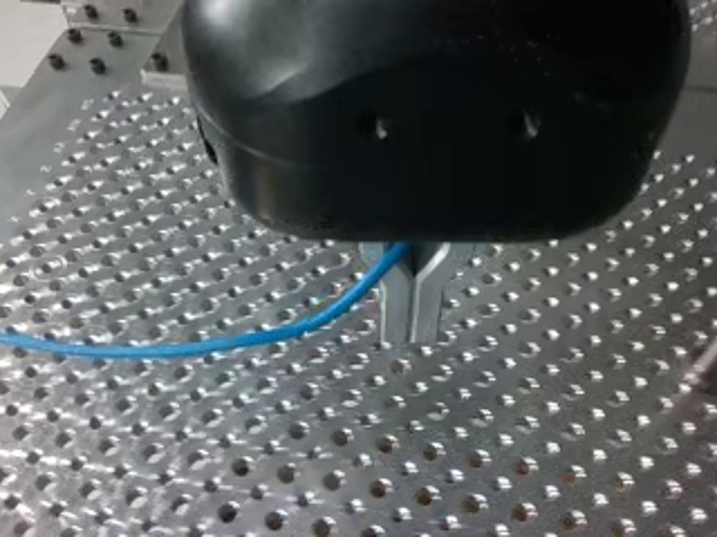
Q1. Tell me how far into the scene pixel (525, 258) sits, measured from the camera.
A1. 36.7 cm.

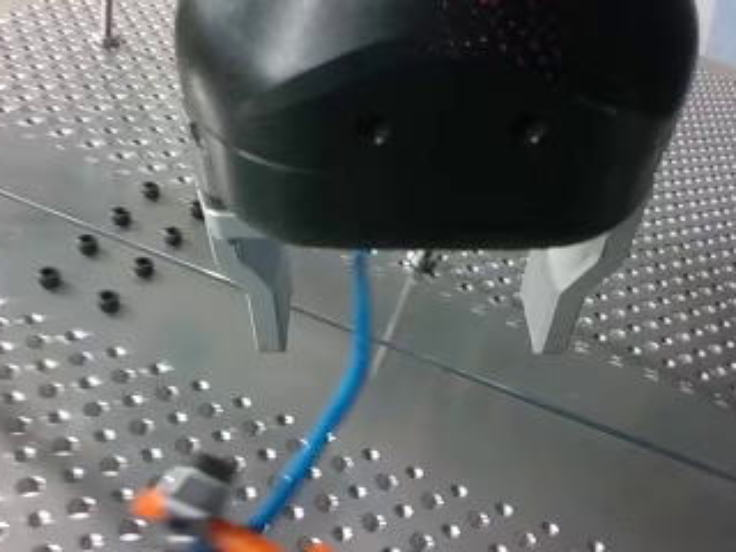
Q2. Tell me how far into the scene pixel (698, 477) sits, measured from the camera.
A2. 33.5 cm.

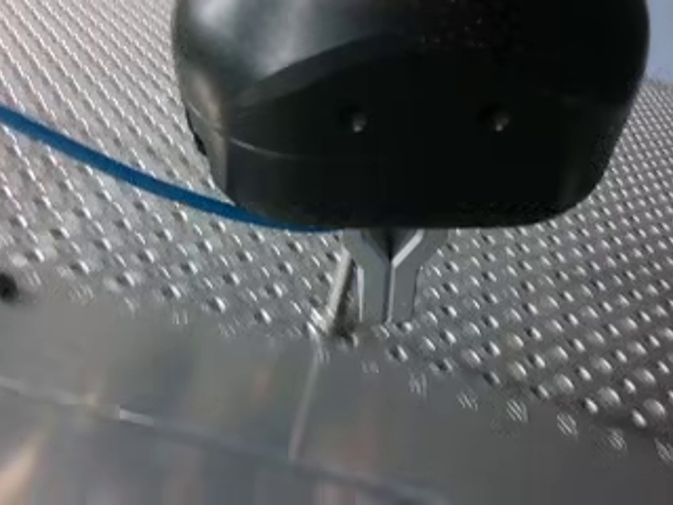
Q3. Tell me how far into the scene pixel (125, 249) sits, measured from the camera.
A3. 28.9 cm.

